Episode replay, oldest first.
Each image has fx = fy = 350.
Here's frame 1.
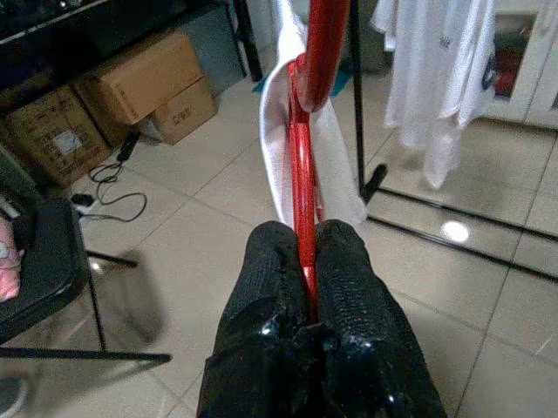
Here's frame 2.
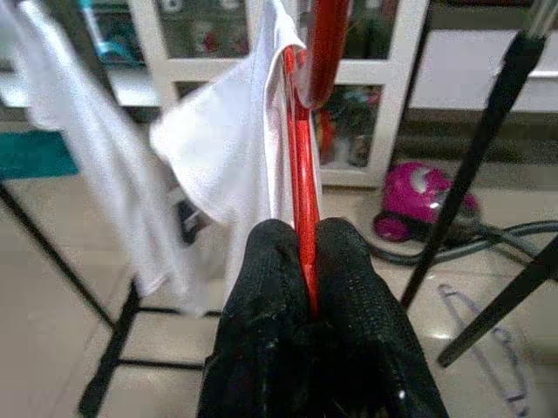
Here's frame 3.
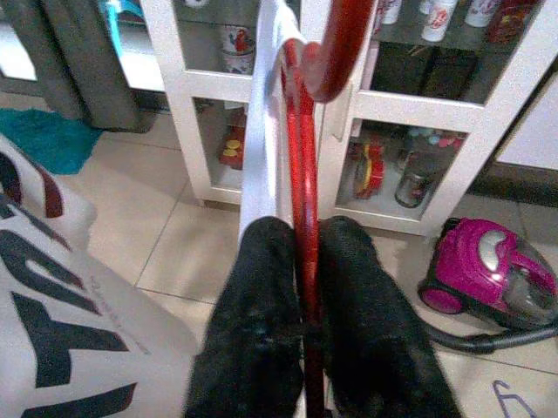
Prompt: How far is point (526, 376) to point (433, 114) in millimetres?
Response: 649 mm

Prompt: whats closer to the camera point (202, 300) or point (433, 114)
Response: Point (433, 114)

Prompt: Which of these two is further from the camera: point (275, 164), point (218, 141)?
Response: Point (218, 141)

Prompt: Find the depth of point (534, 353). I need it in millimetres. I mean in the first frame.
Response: 815 mm

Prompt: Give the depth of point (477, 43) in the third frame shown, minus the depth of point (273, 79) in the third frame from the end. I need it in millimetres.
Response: 479 mm

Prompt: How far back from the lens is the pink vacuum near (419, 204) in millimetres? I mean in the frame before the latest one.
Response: 980 mm

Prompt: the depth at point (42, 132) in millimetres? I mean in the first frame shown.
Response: 1513 mm

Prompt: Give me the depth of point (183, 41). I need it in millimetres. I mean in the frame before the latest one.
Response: 948 mm

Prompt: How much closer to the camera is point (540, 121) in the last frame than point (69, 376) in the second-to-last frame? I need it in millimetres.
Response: 168 mm

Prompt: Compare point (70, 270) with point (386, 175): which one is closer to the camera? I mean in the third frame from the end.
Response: Point (70, 270)

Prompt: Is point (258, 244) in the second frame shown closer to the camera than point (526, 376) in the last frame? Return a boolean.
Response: True

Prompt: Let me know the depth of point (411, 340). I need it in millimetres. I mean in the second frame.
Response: 61 mm

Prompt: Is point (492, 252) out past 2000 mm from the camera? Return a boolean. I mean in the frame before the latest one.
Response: False

